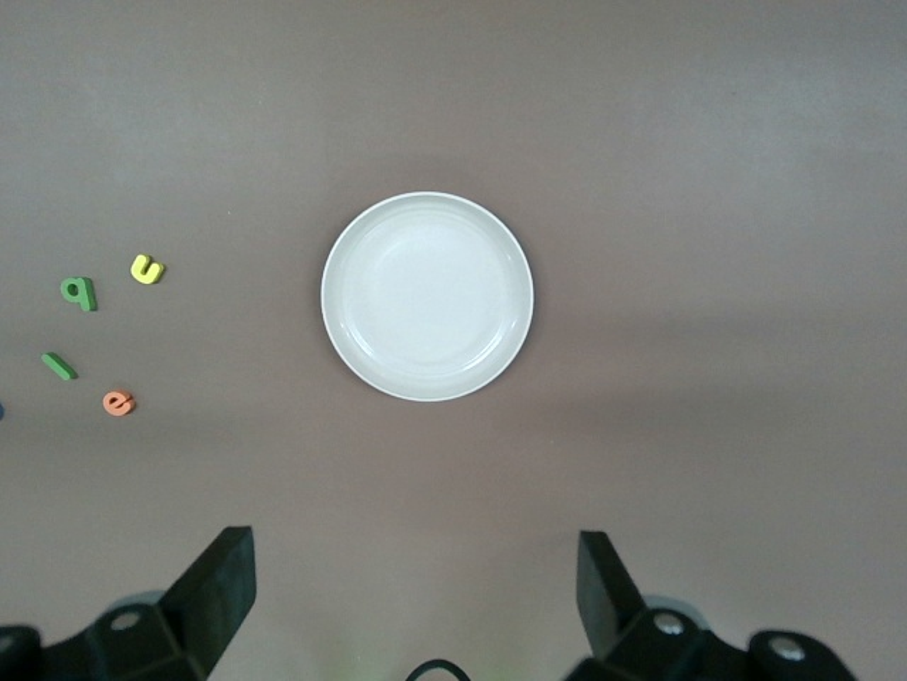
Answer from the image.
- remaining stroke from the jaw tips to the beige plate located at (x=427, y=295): 37.7 cm
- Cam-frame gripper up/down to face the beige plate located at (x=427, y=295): up
